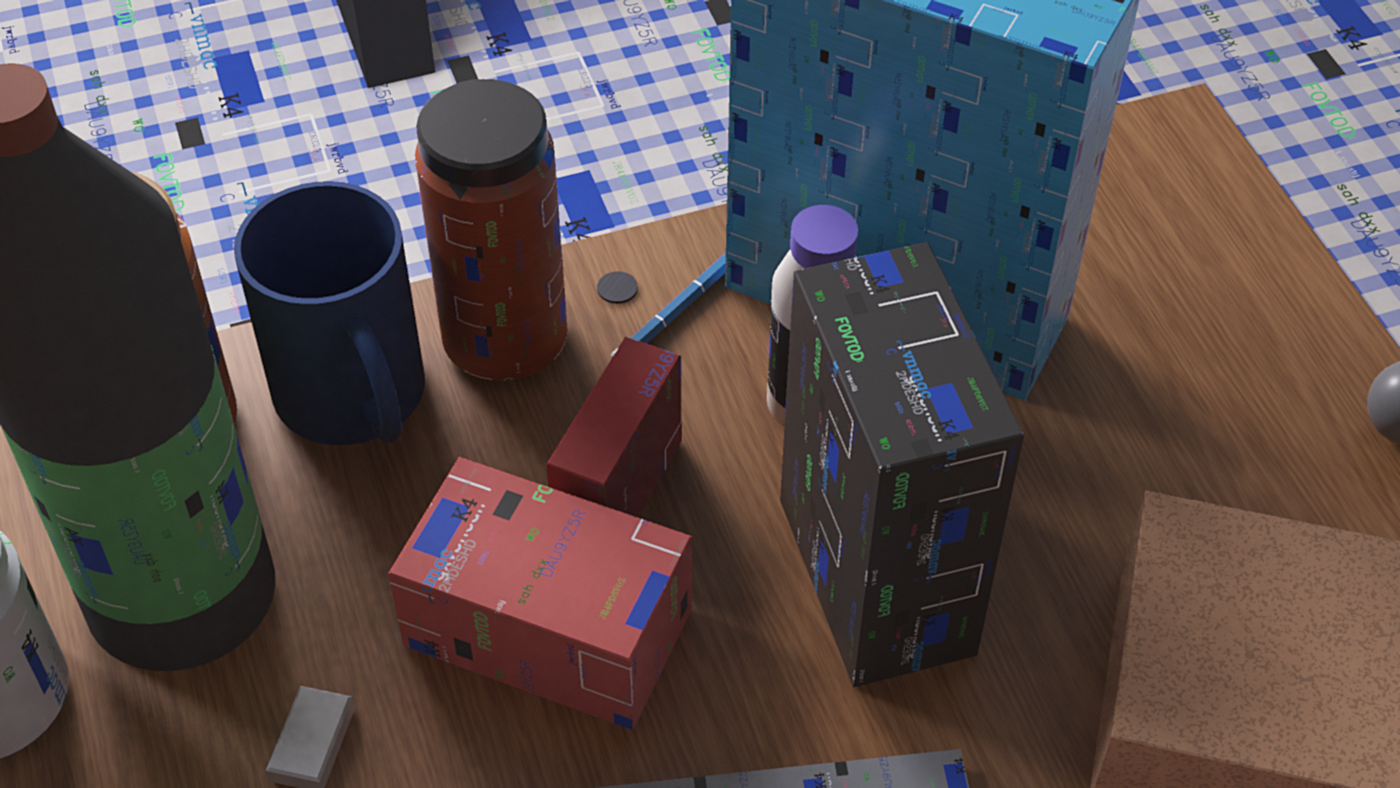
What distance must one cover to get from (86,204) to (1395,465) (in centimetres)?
62.6

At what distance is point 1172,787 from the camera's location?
839 millimetres

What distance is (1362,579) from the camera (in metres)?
0.869

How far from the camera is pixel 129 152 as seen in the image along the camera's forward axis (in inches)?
93.27

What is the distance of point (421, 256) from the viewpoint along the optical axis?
2268 millimetres

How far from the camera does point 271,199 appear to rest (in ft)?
3.117

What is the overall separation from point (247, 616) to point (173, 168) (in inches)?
60.58

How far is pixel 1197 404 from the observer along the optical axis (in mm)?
1010

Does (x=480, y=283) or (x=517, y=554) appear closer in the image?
(x=517, y=554)

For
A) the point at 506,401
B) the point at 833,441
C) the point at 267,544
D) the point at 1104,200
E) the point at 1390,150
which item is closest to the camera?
the point at 833,441

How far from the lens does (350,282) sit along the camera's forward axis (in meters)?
1.009

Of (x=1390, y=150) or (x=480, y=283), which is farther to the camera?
(x=1390, y=150)

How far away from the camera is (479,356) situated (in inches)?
39.27

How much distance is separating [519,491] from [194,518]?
143 millimetres

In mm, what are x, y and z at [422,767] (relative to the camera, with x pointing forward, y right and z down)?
(883, -121, 163)

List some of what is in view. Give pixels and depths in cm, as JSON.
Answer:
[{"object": "jar", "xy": [492, 228], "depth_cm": 92.4}]

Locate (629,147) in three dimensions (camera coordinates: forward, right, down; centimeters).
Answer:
(237.8, -8.3, -28.9)

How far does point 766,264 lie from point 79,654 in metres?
0.381
